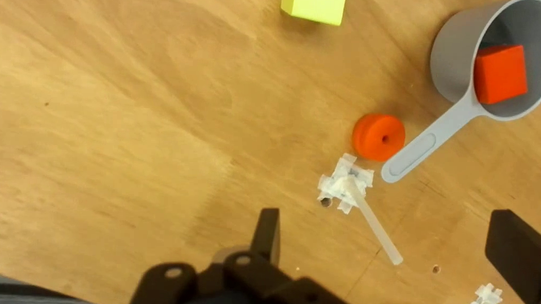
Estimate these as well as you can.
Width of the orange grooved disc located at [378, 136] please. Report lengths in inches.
~1.6 inches

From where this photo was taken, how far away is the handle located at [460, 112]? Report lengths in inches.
~10.7 inches

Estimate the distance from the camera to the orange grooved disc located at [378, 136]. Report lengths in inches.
~11.8 inches

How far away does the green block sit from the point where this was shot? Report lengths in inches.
~9.5 inches

